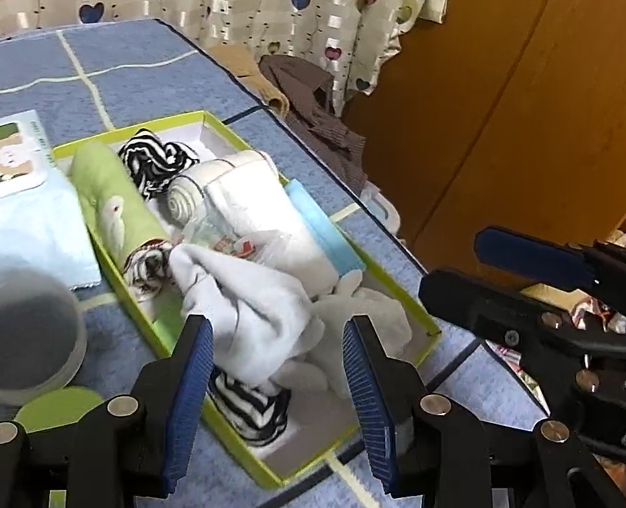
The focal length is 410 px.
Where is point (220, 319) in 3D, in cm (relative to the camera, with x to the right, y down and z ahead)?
(-4.4, 3.1, 19.1)

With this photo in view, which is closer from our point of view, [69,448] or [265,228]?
[69,448]

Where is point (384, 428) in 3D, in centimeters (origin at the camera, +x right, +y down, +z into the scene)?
(1.5, 3.6, 7.9)

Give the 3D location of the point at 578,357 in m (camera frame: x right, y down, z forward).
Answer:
(0.075, 0.030, 0.095)

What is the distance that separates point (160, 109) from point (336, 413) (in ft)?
1.107

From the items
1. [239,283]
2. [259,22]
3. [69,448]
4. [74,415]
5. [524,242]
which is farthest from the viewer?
[259,22]

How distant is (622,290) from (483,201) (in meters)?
0.895

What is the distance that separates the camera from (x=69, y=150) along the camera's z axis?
27.3cm

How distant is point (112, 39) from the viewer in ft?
1.550

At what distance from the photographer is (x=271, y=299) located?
0.202 meters

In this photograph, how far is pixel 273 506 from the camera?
0.192 m

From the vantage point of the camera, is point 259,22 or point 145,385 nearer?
point 145,385

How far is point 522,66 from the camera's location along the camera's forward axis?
2.529 feet

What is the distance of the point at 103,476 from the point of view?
0.188 ft

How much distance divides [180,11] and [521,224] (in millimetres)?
887

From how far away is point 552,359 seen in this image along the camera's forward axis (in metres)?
0.099

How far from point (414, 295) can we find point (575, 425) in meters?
0.240

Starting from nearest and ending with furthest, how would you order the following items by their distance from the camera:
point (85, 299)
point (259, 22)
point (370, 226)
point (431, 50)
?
point (85, 299) → point (370, 226) → point (259, 22) → point (431, 50)

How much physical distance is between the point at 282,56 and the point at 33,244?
34.30 inches

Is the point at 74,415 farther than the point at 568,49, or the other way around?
the point at 568,49

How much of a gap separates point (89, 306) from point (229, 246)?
0.099 m

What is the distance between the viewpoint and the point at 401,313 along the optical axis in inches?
9.33

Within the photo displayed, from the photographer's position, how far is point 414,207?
1.144 m
